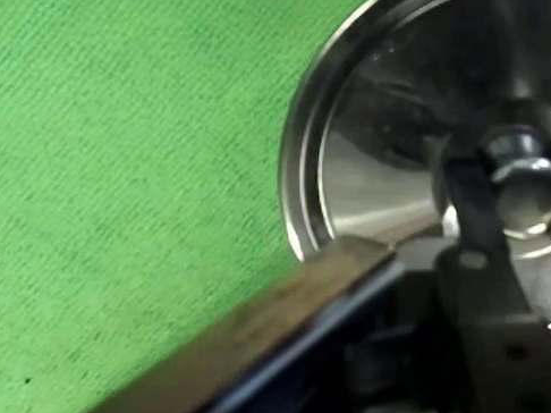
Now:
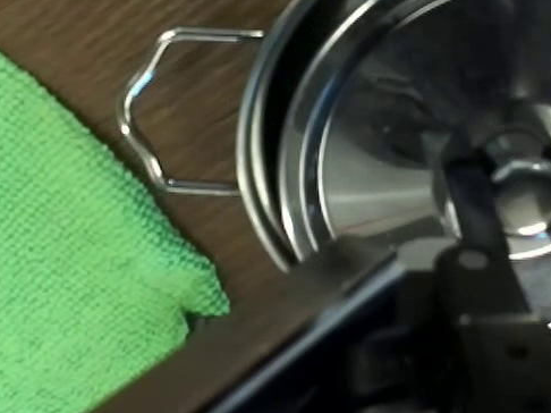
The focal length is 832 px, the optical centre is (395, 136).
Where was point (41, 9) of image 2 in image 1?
out of view
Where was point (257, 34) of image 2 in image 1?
out of view
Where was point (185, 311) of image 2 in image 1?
hidden
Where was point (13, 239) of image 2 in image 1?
[265, 41]
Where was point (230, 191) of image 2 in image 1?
out of view
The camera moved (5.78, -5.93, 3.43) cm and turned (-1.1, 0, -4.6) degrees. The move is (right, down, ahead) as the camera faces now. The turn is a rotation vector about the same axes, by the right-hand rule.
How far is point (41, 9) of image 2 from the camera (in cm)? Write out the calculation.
In image 1: out of view, so can't triangulate
Estimated depth ≈ 18.0 cm
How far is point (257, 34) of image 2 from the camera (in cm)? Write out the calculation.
In image 1: out of view, so can't triangulate
Estimated depth ≈ 18.6 cm
